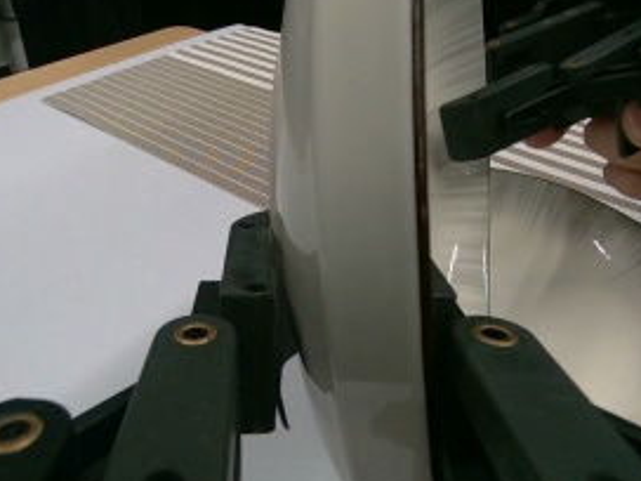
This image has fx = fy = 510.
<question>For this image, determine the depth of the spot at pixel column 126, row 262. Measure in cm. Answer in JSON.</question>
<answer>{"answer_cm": 27.6}</answer>
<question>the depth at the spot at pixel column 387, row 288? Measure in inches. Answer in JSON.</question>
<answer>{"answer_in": 2.6}</answer>
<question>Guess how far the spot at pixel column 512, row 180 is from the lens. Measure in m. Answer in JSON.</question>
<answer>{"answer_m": 0.311}</answer>
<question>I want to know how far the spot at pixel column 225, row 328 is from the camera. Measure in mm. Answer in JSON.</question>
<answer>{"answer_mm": 74}</answer>
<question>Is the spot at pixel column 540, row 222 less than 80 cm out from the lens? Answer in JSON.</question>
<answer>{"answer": true}</answer>
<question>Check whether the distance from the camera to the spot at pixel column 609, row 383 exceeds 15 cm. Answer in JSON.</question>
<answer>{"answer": true}</answer>
